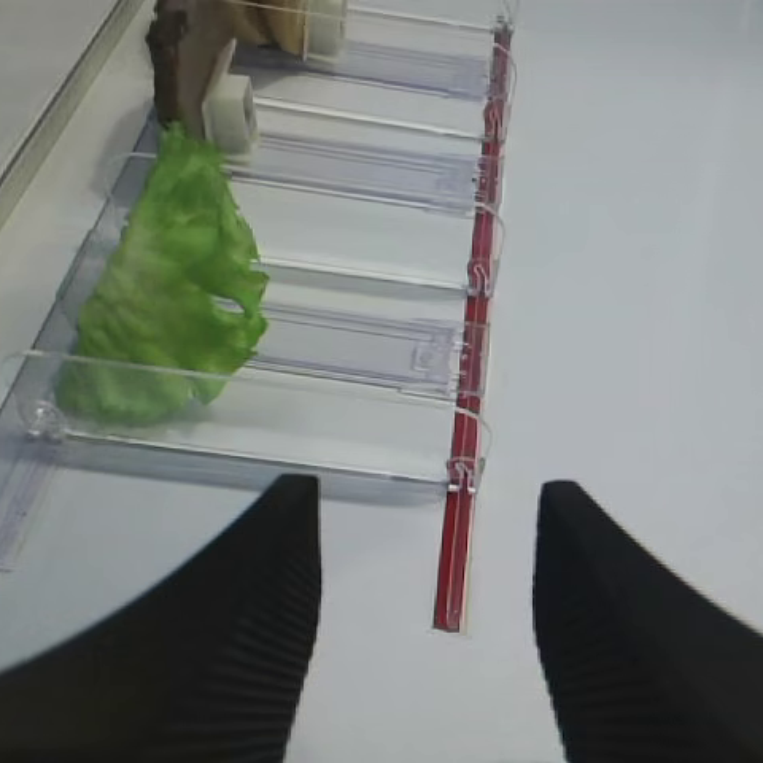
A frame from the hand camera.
**Question:** Fingertips to the red strip seen at (464, 526), what's the distance? I need it in meters. Digits only.
**Answer:** 0.187

